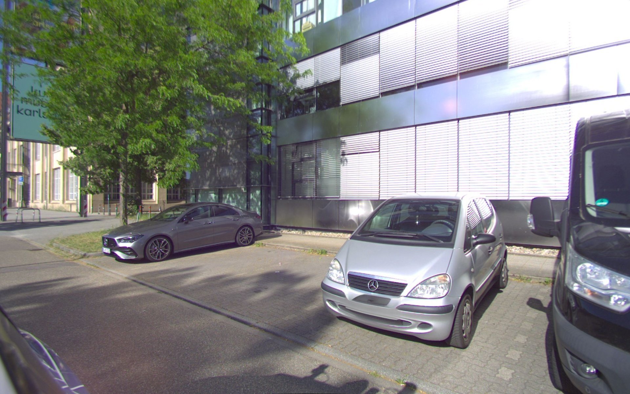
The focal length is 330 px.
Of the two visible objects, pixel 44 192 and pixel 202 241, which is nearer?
pixel 202 241

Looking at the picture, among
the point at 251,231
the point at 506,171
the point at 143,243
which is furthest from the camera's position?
the point at 251,231

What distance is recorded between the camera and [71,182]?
112 ft

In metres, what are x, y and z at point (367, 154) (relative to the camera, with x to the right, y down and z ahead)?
(1.94, -1.38, 11.15)

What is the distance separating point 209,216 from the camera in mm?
9382

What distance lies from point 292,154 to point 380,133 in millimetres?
4285

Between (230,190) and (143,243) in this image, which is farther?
(230,190)

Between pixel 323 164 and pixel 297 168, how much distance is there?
1293mm

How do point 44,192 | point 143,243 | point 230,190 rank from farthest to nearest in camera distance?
point 44,192 > point 230,190 > point 143,243

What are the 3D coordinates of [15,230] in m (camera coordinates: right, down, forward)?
(-15.33, 1.73, 17.02)

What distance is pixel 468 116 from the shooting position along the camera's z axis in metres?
9.14

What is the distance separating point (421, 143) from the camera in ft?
32.7

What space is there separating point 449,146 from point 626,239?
777 centimetres

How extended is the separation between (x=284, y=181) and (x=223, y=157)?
363 centimetres

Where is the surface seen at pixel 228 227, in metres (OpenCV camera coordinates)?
(-2.44, 0.90, 9.72)

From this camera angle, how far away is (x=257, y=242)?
1053 centimetres

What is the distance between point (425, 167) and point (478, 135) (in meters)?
1.66

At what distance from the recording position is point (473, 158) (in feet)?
29.5

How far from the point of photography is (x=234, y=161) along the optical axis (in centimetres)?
1486

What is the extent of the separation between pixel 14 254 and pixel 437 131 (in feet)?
42.2

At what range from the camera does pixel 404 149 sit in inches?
406

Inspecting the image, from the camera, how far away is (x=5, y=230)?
56.5 ft

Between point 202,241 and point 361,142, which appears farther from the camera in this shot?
point 361,142
